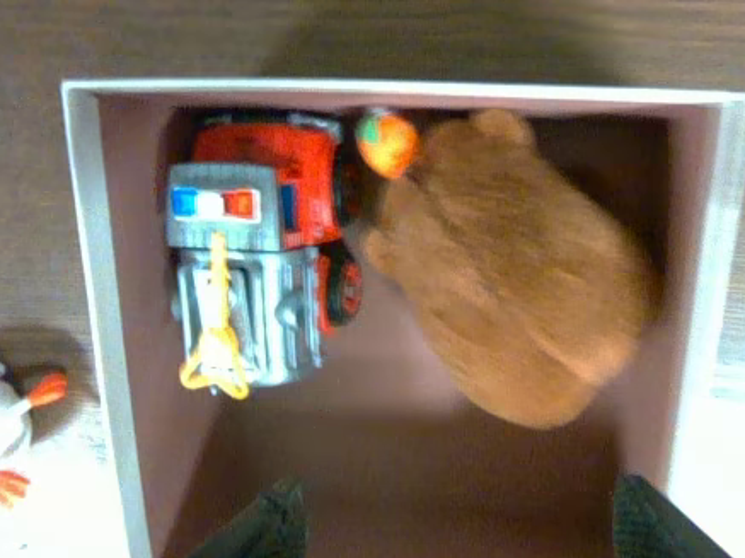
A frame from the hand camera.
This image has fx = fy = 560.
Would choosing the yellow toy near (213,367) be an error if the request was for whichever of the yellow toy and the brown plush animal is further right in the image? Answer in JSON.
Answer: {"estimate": "yes"}
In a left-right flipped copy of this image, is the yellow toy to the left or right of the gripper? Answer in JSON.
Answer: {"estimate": "right"}
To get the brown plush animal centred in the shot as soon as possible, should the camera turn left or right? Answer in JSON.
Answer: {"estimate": "right"}
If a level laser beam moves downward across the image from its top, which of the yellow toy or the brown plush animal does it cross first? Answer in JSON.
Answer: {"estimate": "the brown plush animal"}
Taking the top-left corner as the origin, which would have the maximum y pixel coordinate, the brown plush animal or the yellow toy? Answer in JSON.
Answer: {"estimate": "the yellow toy"}
